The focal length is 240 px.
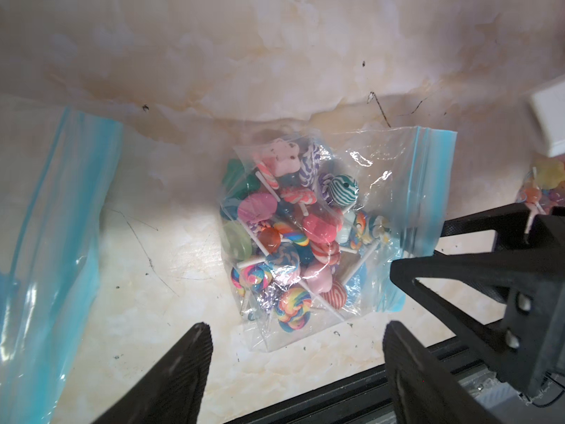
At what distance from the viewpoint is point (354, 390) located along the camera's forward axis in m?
0.232

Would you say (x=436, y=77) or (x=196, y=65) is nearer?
(x=196, y=65)

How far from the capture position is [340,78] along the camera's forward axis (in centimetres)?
15.4

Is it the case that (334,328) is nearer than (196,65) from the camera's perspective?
No

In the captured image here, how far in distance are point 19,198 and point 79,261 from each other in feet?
0.134

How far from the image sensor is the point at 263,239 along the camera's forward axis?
0.144 m

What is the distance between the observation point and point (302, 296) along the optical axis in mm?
165

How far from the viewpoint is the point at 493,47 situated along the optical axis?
17.8cm

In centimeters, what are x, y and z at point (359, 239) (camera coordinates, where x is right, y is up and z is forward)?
(5.3, -1.8, 16.2)

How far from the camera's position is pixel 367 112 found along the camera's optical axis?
0.165m

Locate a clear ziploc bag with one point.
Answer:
(320, 234)

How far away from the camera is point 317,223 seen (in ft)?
0.491

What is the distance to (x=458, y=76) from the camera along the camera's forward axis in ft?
0.579

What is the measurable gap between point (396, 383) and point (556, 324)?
0.258 ft

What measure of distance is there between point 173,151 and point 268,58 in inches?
3.02

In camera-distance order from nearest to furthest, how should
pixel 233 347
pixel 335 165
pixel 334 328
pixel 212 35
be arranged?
pixel 212 35, pixel 335 165, pixel 233 347, pixel 334 328

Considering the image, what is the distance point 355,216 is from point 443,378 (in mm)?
103

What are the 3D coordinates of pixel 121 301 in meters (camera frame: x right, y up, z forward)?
(-0.101, -0.053, 0.156)
